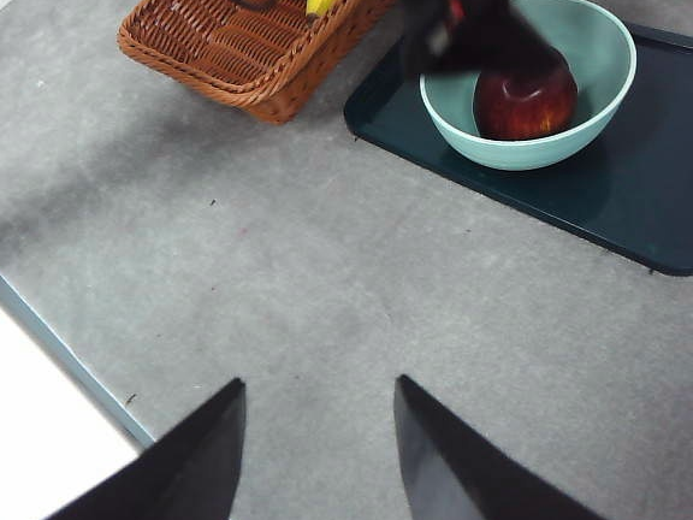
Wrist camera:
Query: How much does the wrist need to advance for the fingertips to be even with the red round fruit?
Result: 22.2 cm.
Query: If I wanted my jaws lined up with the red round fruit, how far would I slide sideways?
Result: Right 11.8 cm.
